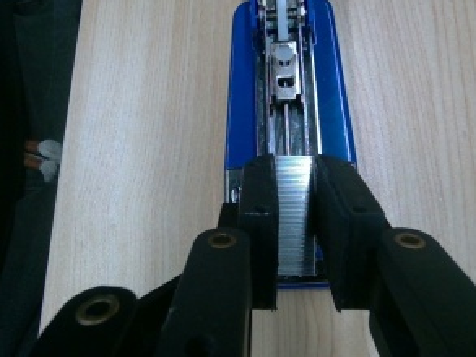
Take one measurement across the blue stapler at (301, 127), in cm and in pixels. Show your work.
True span ≈ 5.3 cm
Edge pixels: (228, 127), (350, 127)
Apparent span = 350 - 228 = 122 px
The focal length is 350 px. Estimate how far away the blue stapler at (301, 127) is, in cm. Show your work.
Depth = focal length × true span / apparent span = 350 × 5.3 / 122 = 15.2 cm
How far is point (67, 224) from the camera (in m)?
0.165
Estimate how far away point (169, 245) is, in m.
0.158
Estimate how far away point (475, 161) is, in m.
0.154
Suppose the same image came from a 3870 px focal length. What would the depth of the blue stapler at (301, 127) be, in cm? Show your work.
Depth = focal length × true span / apparent span = 3870 × 5.3 / 122 = 168.1 cm
